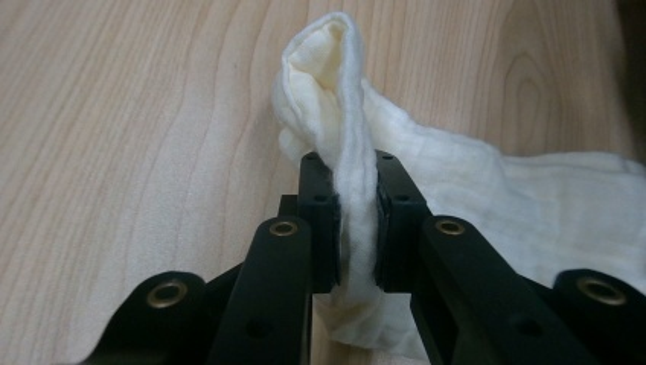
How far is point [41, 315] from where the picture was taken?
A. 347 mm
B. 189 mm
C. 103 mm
C. 103 mm
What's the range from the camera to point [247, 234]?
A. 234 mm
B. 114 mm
B. 114 mm
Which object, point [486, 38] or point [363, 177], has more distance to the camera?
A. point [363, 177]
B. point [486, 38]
B. point [486, 38]
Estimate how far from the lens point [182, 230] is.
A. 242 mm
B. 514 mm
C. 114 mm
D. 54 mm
C. 114 mm
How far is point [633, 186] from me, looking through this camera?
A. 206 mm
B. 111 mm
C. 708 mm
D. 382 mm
B. 111 mm
